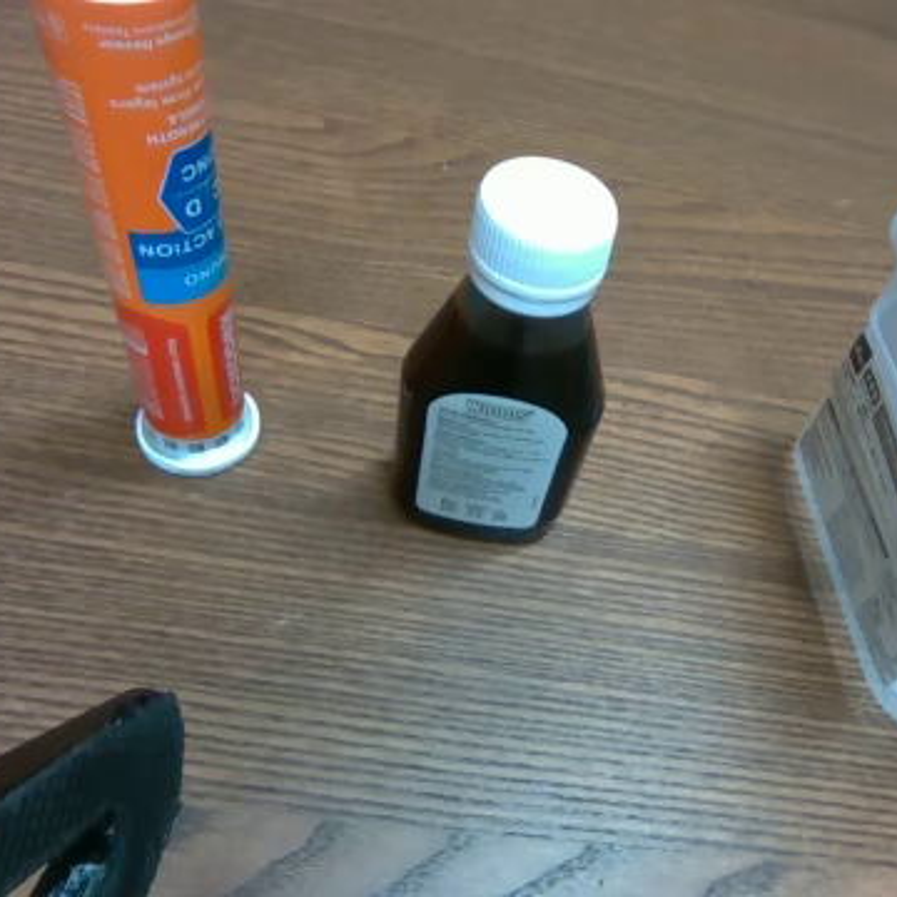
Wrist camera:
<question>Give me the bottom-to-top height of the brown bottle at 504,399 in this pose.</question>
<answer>0.112 m</answer>
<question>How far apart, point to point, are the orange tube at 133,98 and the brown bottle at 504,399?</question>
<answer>0.094 m</answer>
